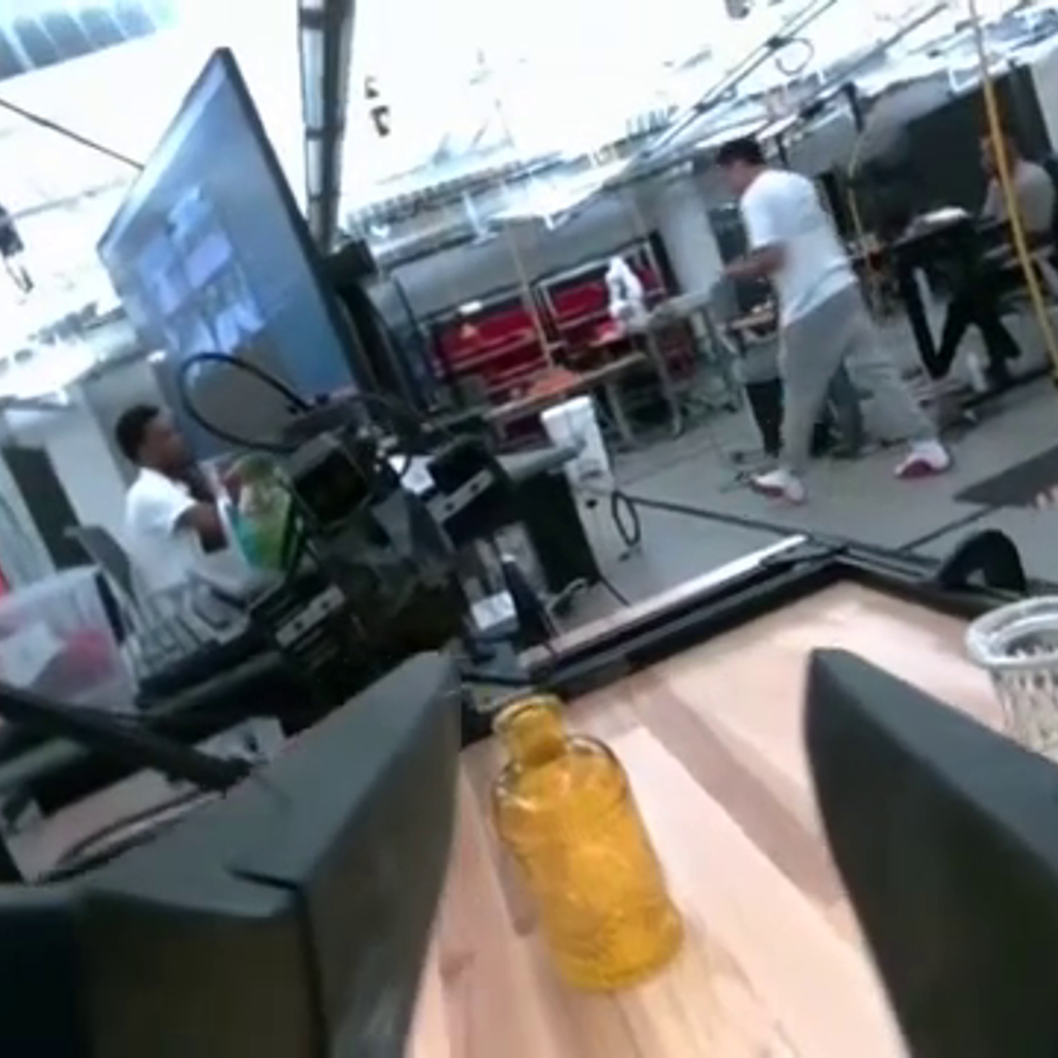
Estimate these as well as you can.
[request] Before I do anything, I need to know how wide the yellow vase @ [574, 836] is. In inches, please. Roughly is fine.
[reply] My estimate is 2 inches.
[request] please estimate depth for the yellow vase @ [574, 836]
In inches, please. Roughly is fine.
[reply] It's about 16 inches away.
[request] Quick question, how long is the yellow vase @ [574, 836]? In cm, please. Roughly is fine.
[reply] Around 13 centimeters, longest side.
